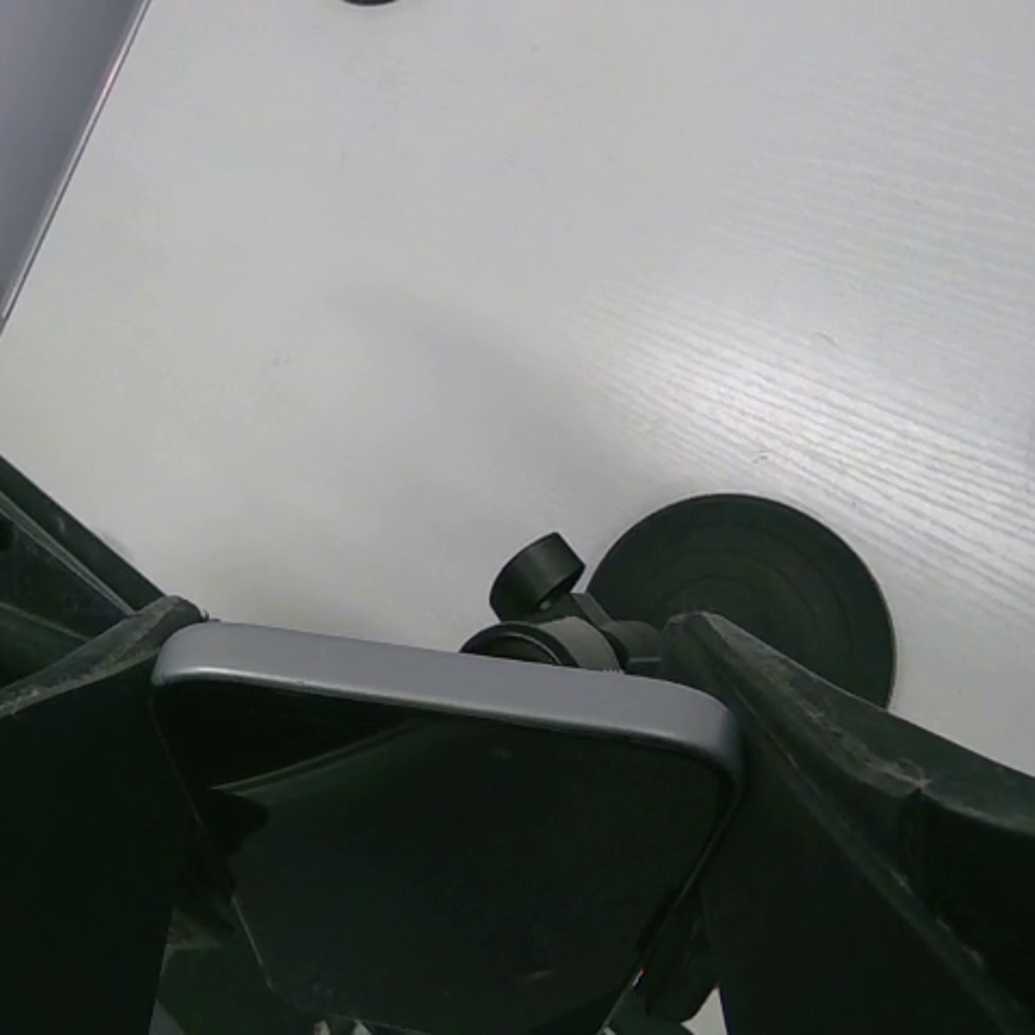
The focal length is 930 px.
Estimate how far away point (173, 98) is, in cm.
53.2
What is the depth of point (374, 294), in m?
0.444
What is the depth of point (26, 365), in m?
0.566
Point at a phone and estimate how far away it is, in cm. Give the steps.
Pixel: (468, 807)
Edges: (202, 812), (694, 875)
Span in the image = √((694 - 202)² + (875 - 812)²) = 496 px
Real span ≈ 6.5 cm
Distance from the camera = focal length · real span / span in the image = 930 · 6.5 / 496 = 12.2 cm
